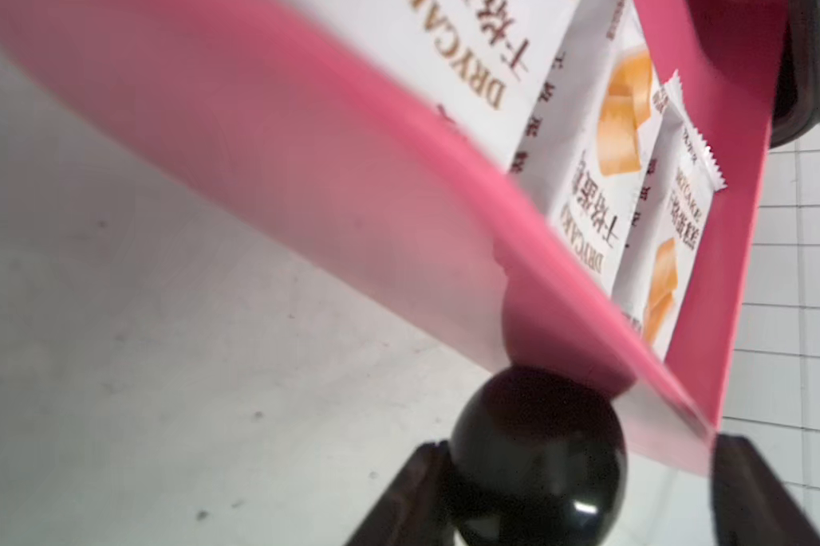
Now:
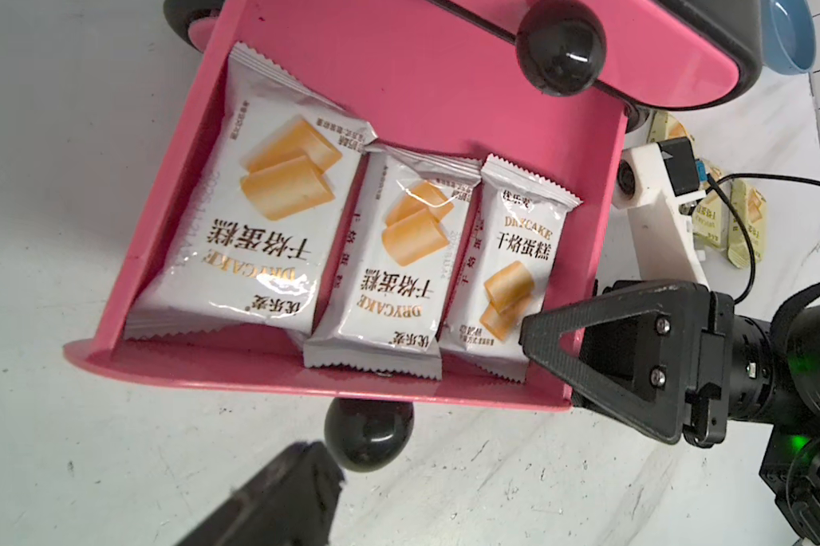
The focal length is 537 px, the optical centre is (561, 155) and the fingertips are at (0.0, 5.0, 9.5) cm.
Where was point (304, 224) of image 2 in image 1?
[532, 10]
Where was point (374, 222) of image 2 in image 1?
[600, 73]
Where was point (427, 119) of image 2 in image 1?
out of view
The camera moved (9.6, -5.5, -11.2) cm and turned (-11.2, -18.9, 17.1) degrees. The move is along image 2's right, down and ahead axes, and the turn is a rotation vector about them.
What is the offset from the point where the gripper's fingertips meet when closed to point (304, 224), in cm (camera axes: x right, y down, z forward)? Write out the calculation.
Match in image 1: (532, 10)
Lens distortion: small
With the camera's turn undone = (532, 10) rotated by (11.2, 18.9, -17.1) degrees = (652, -126)
Shift in y = -126 - 224 = -350 px
Pixels from centre = -126 - 155 = -281 px
Depth = (focal length × move down - pixels from centre × move ahead) / shift = (537 × (-5.5) - (-281) × (-11.2)) / (-350) = (-2953.5 - 3147.2) / (-350) = -6100.7 / (-350) = 17.4 cm
Right of the camera ≈ -8.4 cm
Down from the camera ≈ 2.1 cm
Offset = (right, down, depth) - fingertips = (-8.4, 2.1, 17.4) - (0.0, 5.0, 9.5) = (-8.4, -2.9, 7.9) cm
Is that point where the fingertips would close? no
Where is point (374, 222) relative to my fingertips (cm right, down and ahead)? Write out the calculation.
Match in image 1: (600, 73)
Lens distortion: small
With the camera's turn undone = (600, 73) rotated by (11.2, 18.9, -17.1) degrees = (747, -87)
Shift in x = 747 - 374 = 373 px
Pixels from centre = 747 - 561 = 186 px
Depth = (focal length × move right - pixels from centre × move ahead) / shift = (537 × 9.6 - 186 × (-11.2)) / 373 = (5155.2 - (-2083.2)) / 373 = 7238.4 / 373 = 19.4 cm
Right of the camera = (x - centre x) × depth / focal length = (374 - 561) × 19.4 / 537 = -6.8 cm
Down from the camera = (y - centre y) × depth / focal length = (222 - 155) × 19.4 / 537 = 2.4 cm
Offset = (right, down, depth) - fingertips = (-6.8, 2.4, 19.4) - (0.0, 5.0, 9.5) = (-6.8, -2.6, 9.9) cm
Is that point where the fingertips would close? no
